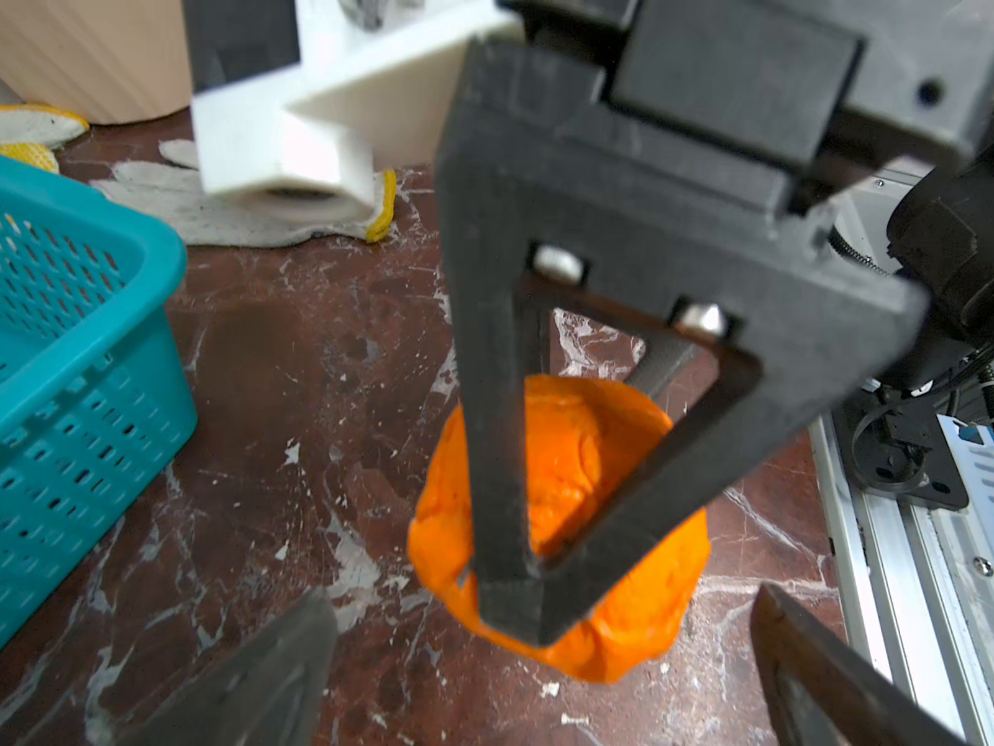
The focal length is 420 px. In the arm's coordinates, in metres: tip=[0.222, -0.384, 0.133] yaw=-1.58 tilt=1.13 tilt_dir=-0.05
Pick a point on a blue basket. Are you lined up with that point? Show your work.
Blue basket: pixel (48, 477)
Where the gripper would land if it went straight down: (541, 608)
Offset right in the picture ≈ -0.179 m
Offset up in the picture ≈ 0.048 m
Picture right, in the arm's axes = (cos(yaw), sin(yaw)) = (cos(-1.58), sin(-1.58)) = (-0.009, -1.000)
Picture up, in the arm's axes = (-sin(yaw), cos(yaw)) = (1.000, -0.009)
Move = offset right * picture right + offset up * picture up = -0.179 * (-0.009, -1.000) + 0.048 * (1.000, -0.009) = (0.050, 0.179) m
New position = tip + move = (0.222, -0.384) + (0.050, 0.179) = (0.272, -0.205) m
Length of the move = sqrt(0.050^2 + 0.179^2) = 0.186 m
Lined up (within 0.02 m)? 0.186 >= 0.02, so no
